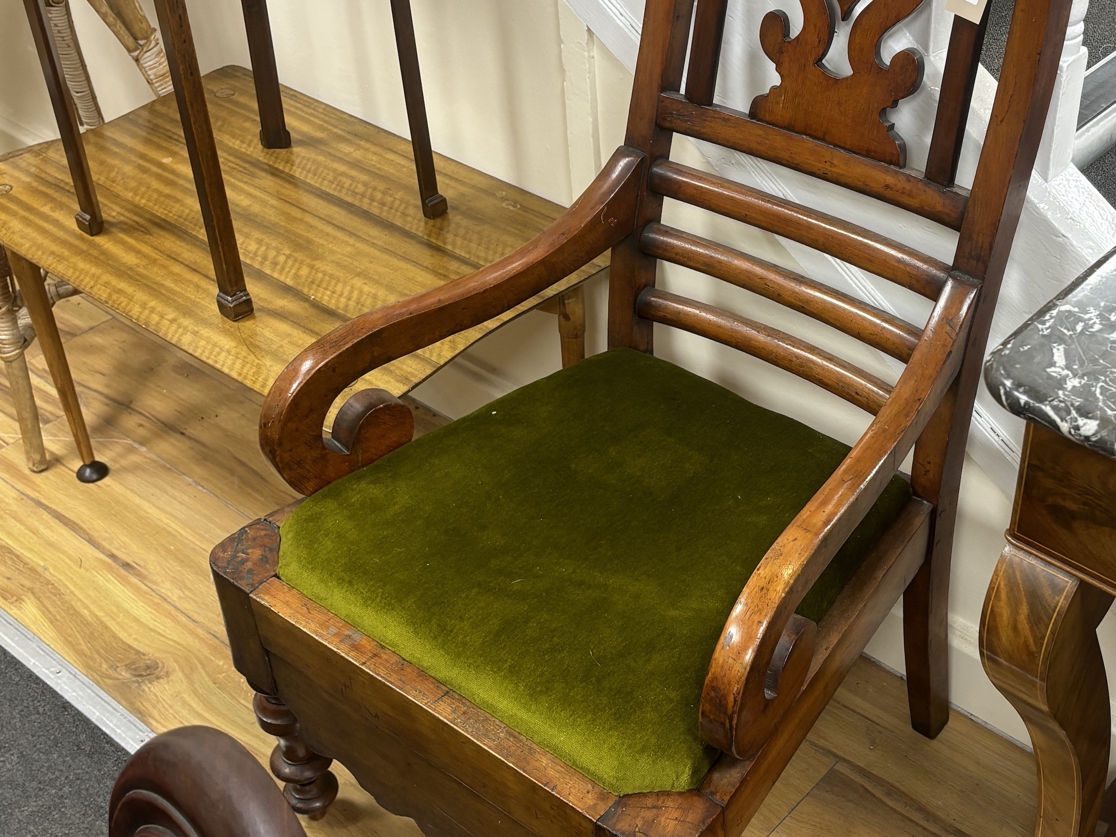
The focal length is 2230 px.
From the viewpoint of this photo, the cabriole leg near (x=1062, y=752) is 1.98 metres away.
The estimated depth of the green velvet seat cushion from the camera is 2.07 metres.
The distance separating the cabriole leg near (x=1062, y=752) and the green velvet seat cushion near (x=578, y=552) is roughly 0.47 metres.
